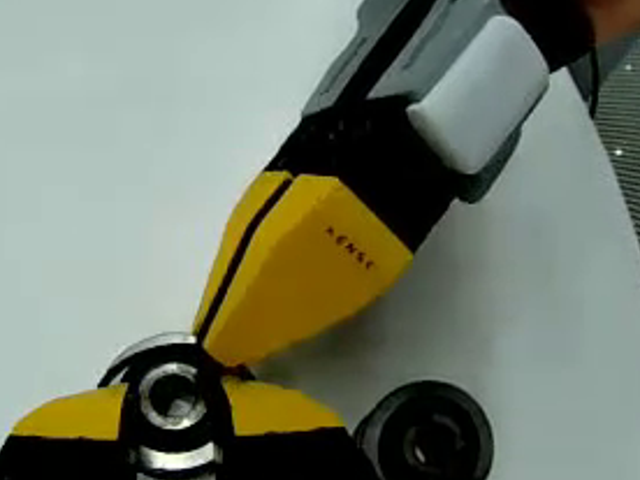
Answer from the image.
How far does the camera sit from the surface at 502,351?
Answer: About 17.4cm.
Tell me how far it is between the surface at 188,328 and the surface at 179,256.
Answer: About 3.0cm.
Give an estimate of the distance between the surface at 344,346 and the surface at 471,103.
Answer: About 9.8cm.
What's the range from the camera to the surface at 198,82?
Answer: About 24.2cm.
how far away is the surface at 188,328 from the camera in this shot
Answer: About 15.9cm.
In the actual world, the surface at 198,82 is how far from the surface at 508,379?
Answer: About 20.4cm.
